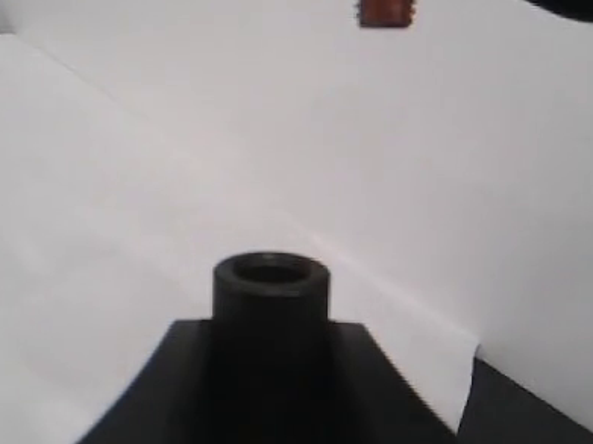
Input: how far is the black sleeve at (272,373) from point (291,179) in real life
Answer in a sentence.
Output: Measured point to point, point (291,179) and the black sleeve at (272,373) are 63.2 cm apart.
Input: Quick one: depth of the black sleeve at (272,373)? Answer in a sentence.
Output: The black sleeve at (272,373) is at a depth of 10.4 cm.
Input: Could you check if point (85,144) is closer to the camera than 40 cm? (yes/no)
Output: No.
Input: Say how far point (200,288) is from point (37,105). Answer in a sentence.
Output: Measured point to point, point (200,288) and point (37,105) are 26.7 cm apart.
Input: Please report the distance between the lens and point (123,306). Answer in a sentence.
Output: From the viewpoint of this photo, point (123,306) is 50.9 cm away.
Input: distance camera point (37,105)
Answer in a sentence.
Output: The image puts point (37,105) at a depth of 69.6 cm.
